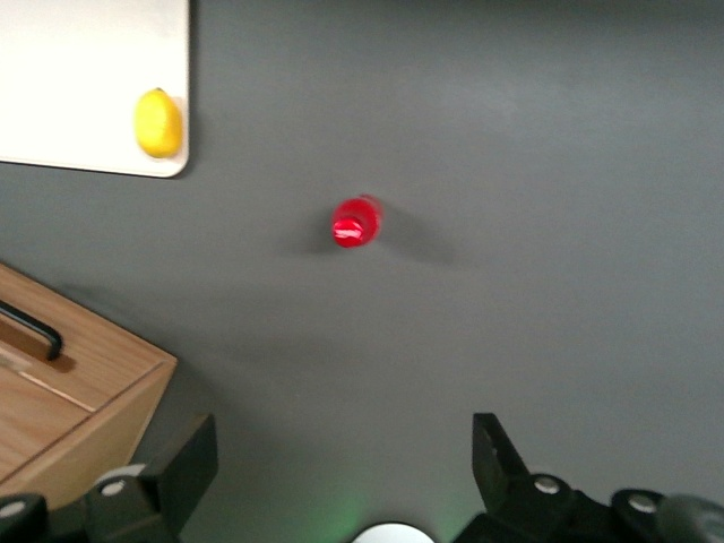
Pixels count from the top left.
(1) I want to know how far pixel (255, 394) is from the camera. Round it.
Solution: 65 centimeters
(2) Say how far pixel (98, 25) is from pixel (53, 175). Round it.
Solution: 21 centimeters
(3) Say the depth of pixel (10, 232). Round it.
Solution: 61 centimeters
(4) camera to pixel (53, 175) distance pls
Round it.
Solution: 59 centimeters
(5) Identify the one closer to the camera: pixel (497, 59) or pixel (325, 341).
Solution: pixel (497, 59)
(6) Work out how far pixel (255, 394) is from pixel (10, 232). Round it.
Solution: 42 centimeters
